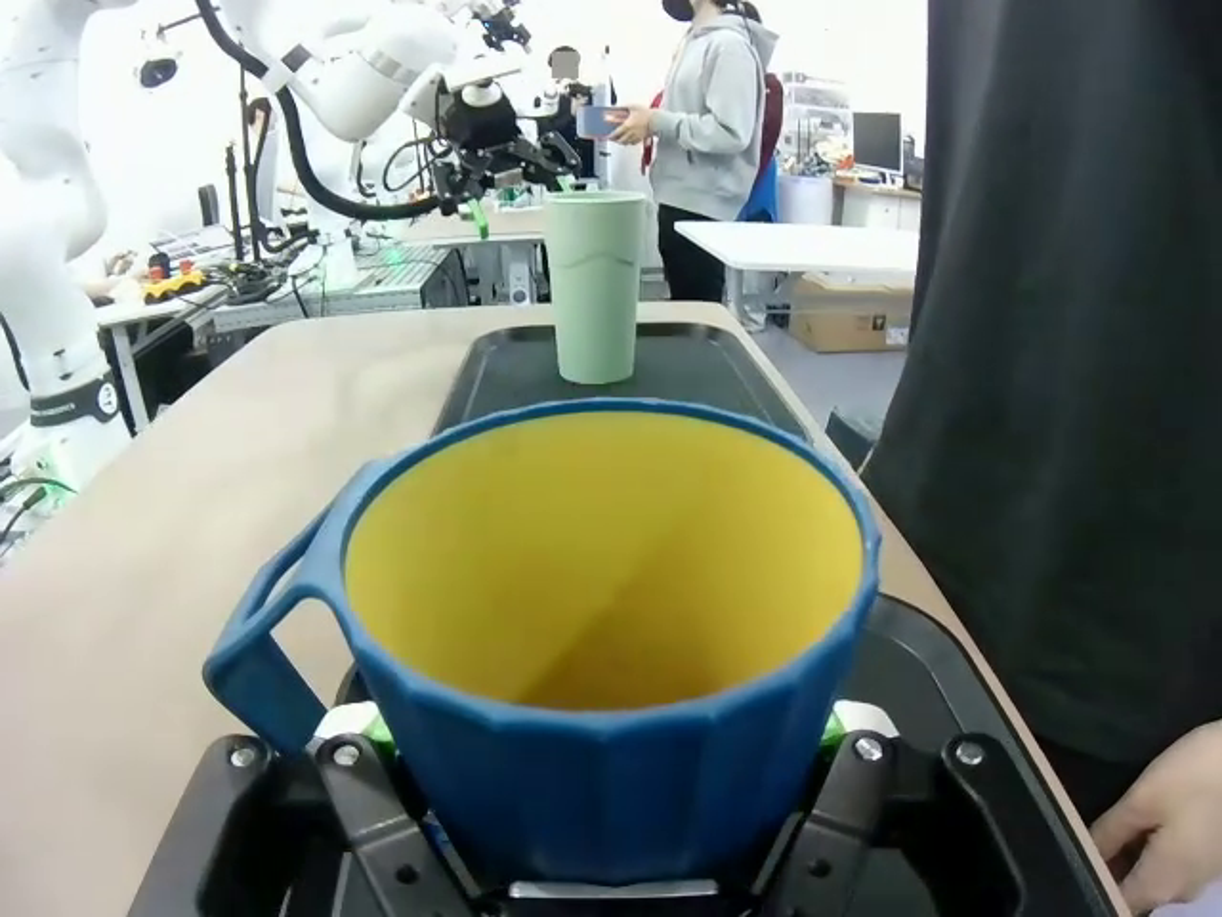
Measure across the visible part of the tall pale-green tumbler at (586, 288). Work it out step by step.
Physical size ~ 7.2 cm
Opposite edges: (552, 288), (638, 288)
Apparent size = 638 - 552 = 86 px
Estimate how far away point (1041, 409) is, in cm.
27.3
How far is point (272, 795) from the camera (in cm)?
8.6
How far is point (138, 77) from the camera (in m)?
1.627
